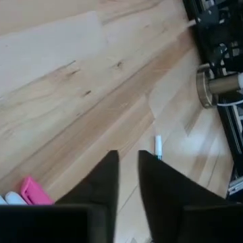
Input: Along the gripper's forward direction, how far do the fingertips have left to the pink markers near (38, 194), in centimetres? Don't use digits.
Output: five centimetres
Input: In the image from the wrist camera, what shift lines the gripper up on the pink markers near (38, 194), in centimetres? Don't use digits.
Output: left by seven centimetres, down by six centimetres
